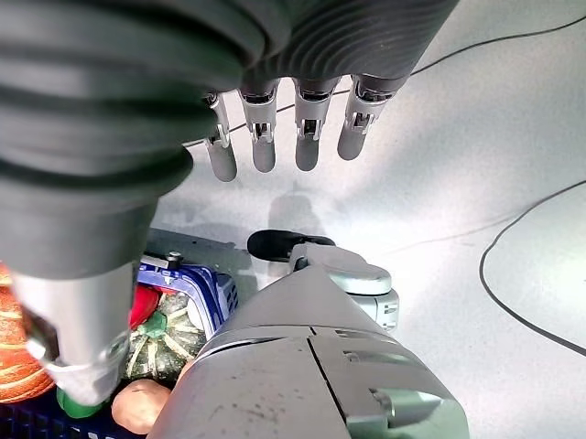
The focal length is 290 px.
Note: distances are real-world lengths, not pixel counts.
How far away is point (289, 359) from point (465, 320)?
625 mm

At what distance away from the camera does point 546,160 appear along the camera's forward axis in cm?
58.4

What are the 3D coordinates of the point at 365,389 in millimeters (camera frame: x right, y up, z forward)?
(32, -58, 107)

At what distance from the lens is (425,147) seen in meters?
0.613

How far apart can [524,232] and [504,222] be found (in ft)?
0.138

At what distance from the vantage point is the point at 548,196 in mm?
584

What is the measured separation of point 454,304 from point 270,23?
68.4 centimetres

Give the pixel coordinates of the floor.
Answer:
[513, 147]

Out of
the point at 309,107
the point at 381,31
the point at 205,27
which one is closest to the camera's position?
the point at 205,27

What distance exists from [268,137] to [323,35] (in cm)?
10.4

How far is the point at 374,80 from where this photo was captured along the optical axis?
3.92 inches

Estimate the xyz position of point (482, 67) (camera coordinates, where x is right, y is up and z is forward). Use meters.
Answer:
(0.420, 0.344, 0.598)

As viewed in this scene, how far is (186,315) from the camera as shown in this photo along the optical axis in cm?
46.4

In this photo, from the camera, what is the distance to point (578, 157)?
1.891 feet

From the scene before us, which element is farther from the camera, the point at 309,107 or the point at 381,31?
the point at 309,107

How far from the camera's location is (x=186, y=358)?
0.468 meters

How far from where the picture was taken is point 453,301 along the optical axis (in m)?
0.605

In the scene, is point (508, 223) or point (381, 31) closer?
point (381, 31)
